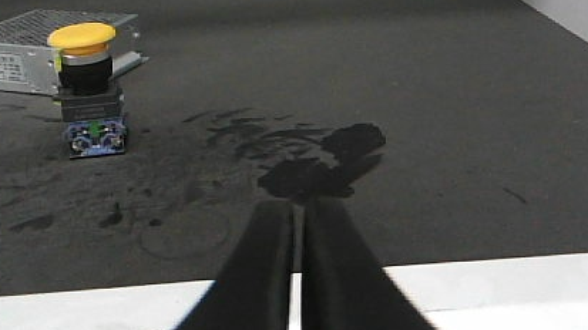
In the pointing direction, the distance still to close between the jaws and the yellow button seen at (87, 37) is 29.3 cm.
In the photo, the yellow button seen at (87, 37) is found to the left of the gripper.
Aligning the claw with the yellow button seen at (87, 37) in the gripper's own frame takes 11.9 cm to the left and 5.7 cm down.
